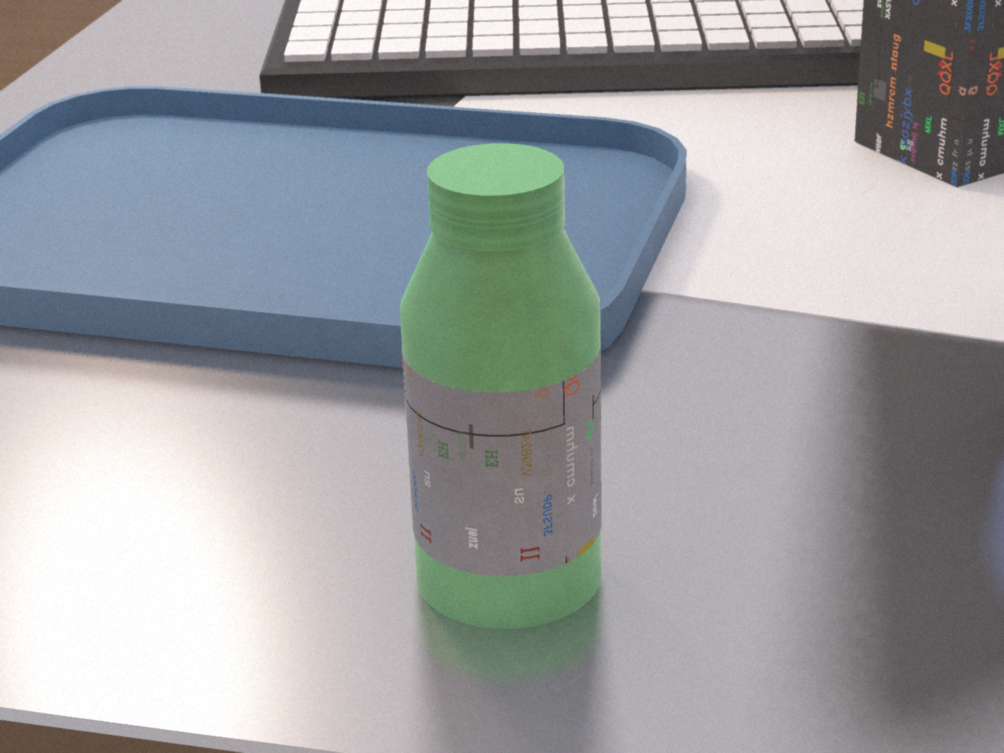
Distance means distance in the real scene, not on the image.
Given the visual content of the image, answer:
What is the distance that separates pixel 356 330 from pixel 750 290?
0.129 m

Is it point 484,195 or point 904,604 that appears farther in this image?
point 904,604

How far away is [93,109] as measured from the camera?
0.740 metres

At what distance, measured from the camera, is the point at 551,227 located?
41.0cm

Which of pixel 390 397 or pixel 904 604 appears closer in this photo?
pixel 904 604

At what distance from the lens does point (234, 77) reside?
792 millimetres

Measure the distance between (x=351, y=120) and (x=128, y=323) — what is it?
176 millimetres

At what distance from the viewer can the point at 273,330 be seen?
56.5cm

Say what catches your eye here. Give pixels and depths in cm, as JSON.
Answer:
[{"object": "tray", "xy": [286, 214], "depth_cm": 65.4}]

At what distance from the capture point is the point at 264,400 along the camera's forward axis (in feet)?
1.788

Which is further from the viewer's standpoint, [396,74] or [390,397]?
[396,74]

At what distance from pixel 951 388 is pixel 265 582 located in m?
0.207

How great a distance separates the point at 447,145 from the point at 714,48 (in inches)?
5.00

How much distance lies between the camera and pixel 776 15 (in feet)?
2.584

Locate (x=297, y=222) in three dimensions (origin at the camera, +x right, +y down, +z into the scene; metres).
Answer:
(-0.070, -0.053, 0.647)

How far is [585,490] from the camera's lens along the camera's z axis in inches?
17.19

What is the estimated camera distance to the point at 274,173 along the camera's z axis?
0.687 metres

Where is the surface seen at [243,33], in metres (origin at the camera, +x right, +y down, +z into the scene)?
(-0.115, -0.153, 0.844)
